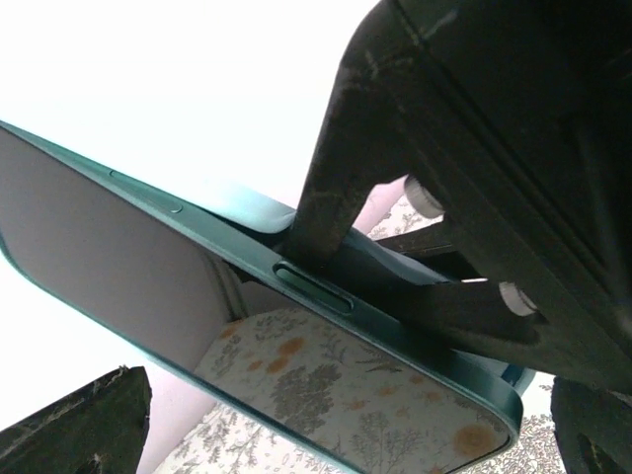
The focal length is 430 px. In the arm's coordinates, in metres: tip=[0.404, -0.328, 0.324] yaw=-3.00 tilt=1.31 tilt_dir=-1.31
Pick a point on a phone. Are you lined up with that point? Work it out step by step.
Phone: pixel (88, 266)
Where the gripper would land if lowered straight down: (349, 390)
Error right in the image ≈ -0.059 m
Error up in the image ≈ 0.031 m
Image right, in the arm's axes = (cos(yaw), sin(yaw)) = (cos(-3.00), sin(-3.00)) = (-0.990, -0.141)
Image up, in the arm's axes = (-sin(yaw), cos(yaw)) = (0.141, -0.990)
Move = error right × image right + error up × image up = -0.059 × (-0.990, -0.141) + 0.031 × (0.141, -0.990) = (0.063, -0.022) m
Goal = tip + move = (0.404, -0.328) + (0.063, -0.022) = (0.467, -0.350) m
Length of the move = √(0.063² + (-0.022)²) = 0.067 m
Lined up (within 0.02 m)? 0.067 ≥ 0.02, so no
